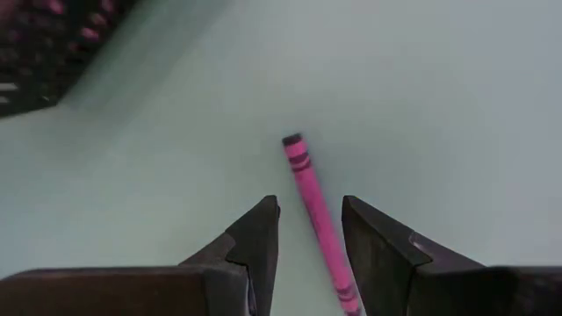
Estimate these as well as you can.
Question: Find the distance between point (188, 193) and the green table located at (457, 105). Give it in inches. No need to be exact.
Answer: 4 inches

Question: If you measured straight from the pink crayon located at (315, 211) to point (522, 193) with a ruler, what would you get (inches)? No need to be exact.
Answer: 3 inches

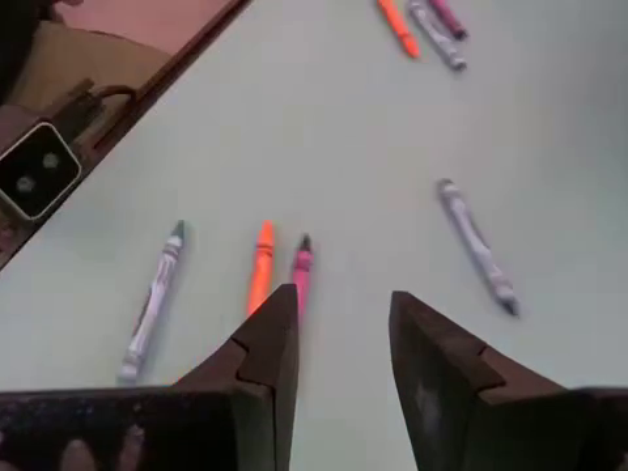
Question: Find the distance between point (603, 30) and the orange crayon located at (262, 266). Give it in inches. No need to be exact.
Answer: 14 inches

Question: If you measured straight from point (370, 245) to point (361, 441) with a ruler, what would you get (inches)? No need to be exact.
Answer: 4 inches

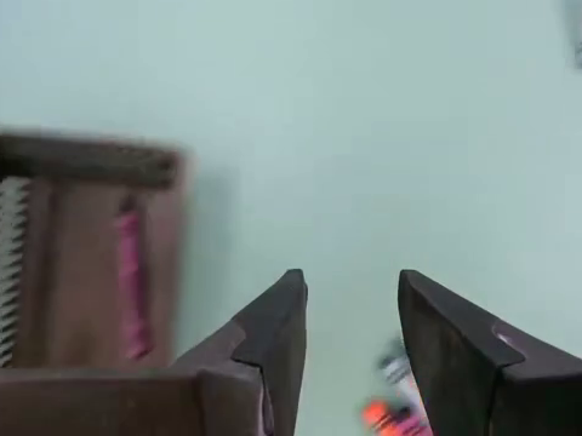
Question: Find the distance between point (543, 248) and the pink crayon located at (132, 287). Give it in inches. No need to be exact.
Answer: 11 inches

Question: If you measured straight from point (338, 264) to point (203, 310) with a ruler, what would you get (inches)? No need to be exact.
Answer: 4 inches

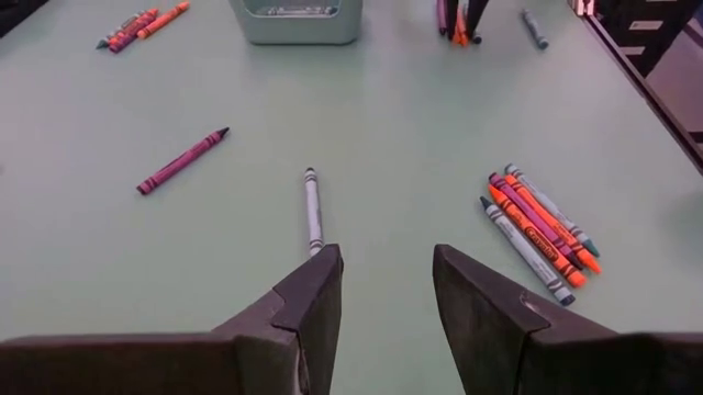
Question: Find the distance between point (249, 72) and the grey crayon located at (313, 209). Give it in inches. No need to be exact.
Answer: 8 inches

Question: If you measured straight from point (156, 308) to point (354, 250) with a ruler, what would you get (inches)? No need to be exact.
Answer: 5 inches

